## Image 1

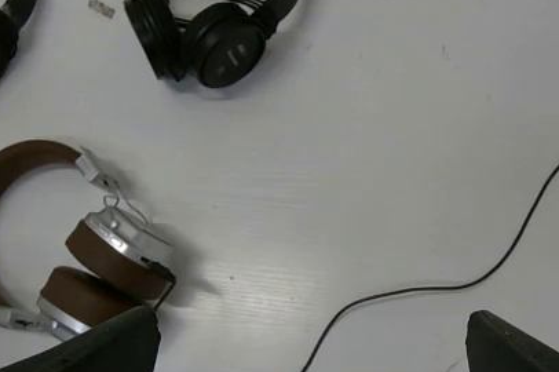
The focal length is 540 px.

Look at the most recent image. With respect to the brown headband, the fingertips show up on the right side of the frame.
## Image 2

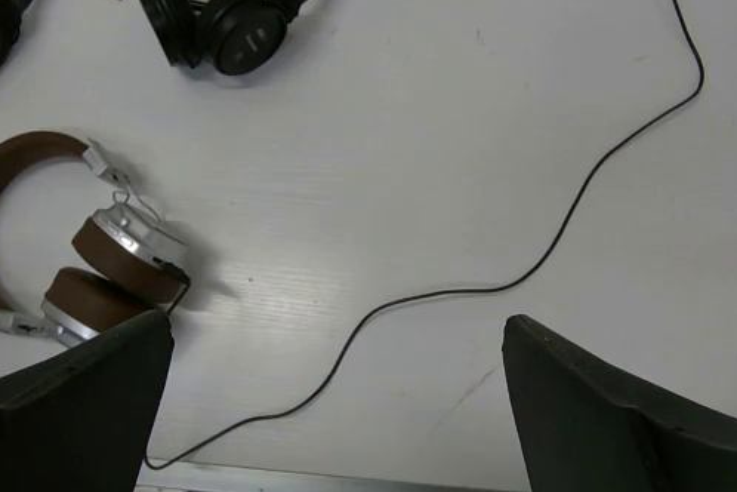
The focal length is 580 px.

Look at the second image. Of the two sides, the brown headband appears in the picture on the left.
